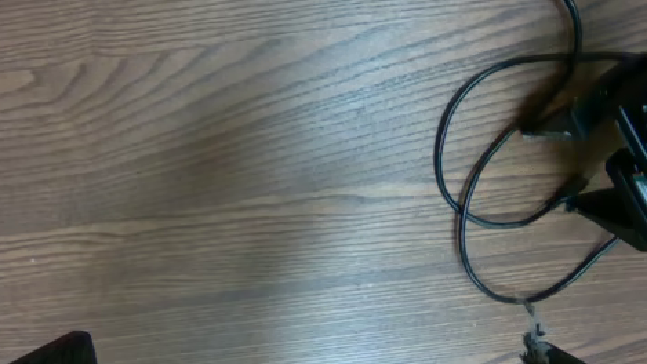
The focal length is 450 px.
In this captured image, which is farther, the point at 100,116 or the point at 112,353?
the point at 112,353

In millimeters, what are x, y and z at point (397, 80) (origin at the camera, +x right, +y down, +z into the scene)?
(57, -78, 351)

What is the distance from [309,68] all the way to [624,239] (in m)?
0.253

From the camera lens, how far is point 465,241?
37.1 cm

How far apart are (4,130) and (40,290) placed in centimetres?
13.0

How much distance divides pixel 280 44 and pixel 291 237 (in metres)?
0.150

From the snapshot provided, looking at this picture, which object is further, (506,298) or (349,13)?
(506,298)

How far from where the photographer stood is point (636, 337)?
0.392m

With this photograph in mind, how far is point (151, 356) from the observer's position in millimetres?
369

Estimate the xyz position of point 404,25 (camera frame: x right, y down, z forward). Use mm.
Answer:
(61, -118, 346)

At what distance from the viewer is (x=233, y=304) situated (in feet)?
1.204

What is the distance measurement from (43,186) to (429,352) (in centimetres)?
34.5

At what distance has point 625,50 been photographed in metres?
0.358

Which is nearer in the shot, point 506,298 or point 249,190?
point 249,190

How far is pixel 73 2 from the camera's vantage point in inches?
12.98

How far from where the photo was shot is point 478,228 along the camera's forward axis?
0.370 metres

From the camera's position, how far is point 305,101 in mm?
349

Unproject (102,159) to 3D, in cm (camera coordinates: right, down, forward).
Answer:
(-17.2, -1.8, 34.5)

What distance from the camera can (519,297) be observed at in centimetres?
38.1

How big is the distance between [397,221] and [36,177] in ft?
0.944

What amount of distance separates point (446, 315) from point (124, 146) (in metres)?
0.296
